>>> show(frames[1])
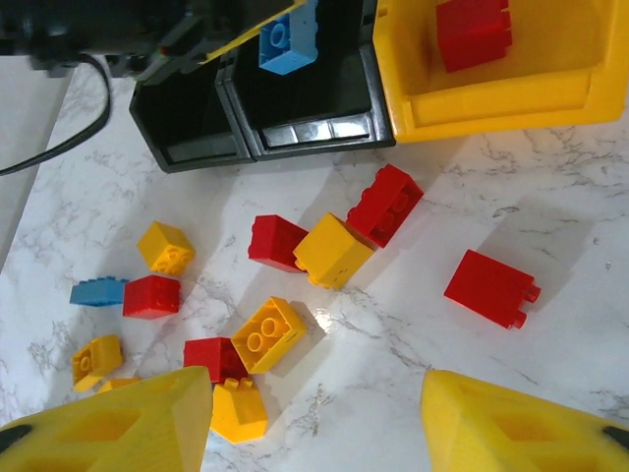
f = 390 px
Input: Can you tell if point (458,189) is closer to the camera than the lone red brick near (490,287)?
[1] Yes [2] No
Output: 2
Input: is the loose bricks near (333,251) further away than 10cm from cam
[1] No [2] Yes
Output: 2
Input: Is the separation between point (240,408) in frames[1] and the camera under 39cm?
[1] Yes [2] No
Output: 1
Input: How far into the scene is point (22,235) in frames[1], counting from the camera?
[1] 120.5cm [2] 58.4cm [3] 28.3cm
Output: 2
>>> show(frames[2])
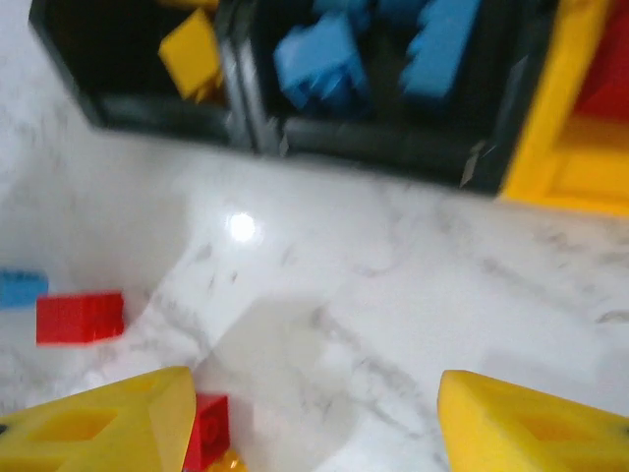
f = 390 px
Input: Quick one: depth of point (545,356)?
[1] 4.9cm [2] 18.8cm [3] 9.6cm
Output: 2
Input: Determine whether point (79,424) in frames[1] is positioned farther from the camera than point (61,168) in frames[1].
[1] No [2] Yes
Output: 1
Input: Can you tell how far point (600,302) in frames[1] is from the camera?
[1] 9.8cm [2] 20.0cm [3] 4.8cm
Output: 2
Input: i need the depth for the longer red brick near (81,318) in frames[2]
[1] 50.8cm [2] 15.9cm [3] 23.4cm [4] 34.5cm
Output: 3
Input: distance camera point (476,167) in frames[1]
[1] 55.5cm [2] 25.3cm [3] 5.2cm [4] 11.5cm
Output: 2
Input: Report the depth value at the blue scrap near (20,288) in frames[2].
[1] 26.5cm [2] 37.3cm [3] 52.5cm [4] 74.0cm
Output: 1
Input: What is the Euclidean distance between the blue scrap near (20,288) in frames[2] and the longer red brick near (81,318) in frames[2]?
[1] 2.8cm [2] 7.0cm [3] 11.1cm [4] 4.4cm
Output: 2
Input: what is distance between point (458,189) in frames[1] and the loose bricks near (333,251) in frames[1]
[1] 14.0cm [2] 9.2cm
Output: 2
